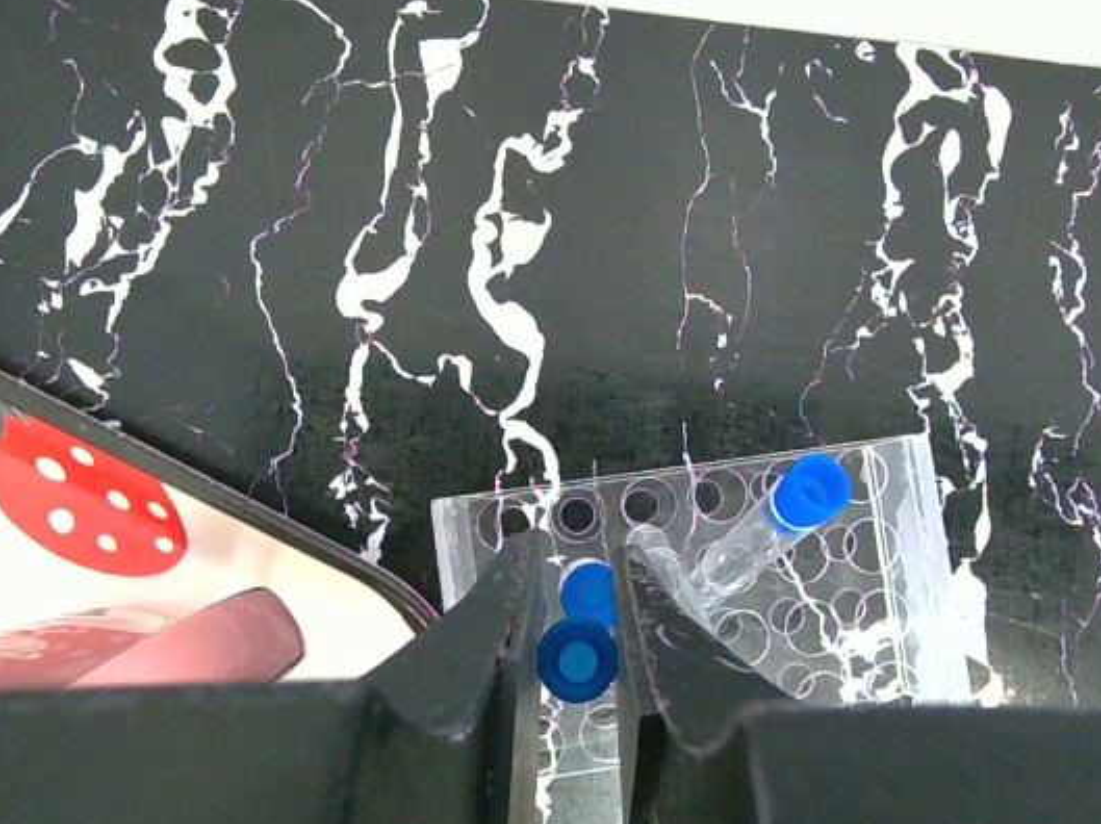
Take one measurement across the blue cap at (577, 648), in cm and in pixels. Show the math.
True size ≈ 1.1 cm
Edge pixels: (577, 619), (577, 702)
Size in pixels = 702 − 619 = 83 px
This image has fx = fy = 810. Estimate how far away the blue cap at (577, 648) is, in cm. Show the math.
Depth = focal length × true size / size in pixels = 810 × 1.1 / 83 = 10.7 cm
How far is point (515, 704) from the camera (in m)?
0.093
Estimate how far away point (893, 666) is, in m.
0.243
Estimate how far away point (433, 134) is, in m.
0.252
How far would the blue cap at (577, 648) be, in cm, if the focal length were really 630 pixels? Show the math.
Depth = focal length × true size / size in pixels = 630 × 1.1 / 83 = 8.3 cm
